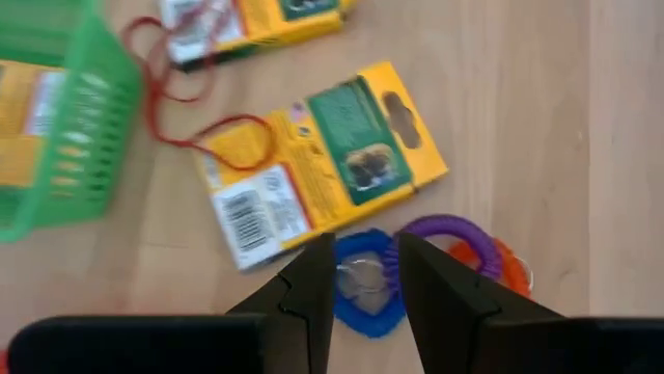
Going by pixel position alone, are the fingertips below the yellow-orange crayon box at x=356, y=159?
yes

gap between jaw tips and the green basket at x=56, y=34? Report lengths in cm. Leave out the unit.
19.1

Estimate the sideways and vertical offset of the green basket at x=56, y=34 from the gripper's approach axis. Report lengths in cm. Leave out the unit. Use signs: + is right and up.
(-15.3, +7.0)

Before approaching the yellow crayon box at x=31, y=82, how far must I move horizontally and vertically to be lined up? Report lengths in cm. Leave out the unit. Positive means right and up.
(-18.1, +4.6)

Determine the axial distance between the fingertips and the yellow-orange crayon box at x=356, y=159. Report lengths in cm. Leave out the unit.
6.8

